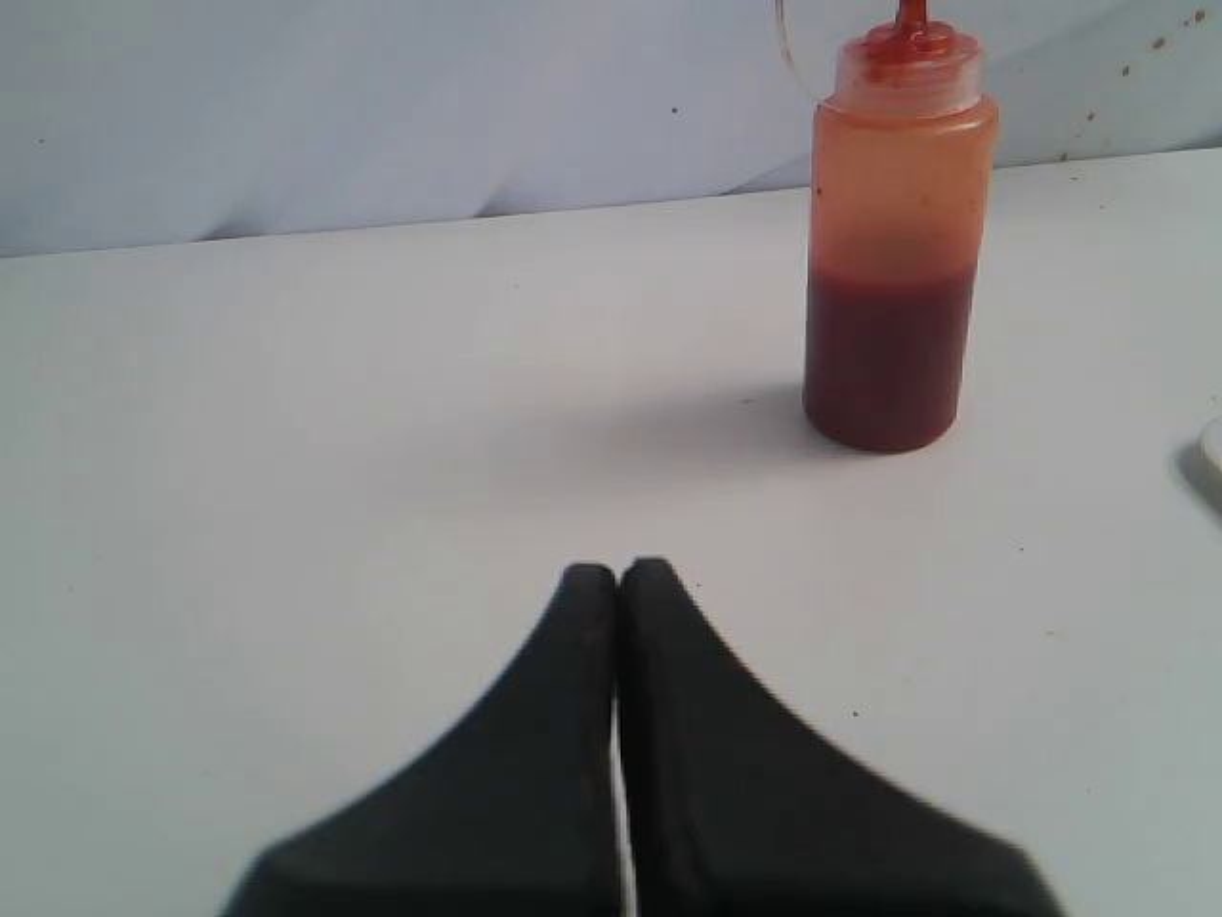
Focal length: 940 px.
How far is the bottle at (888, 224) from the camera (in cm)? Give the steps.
Actual span ~ 7.1 cm
Endpoints: (809, 213), (981, 238)
Span in the image = sqrt((981 - 809)**2 + (238 - 213)**2) = 174 px
Distance from the camera = focal length * actual span / span in the image = 940 * 7.1 / 174 = 38.4 cm
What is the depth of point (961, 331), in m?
0.41
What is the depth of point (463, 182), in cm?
68.8
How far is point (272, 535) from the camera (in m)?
0.42
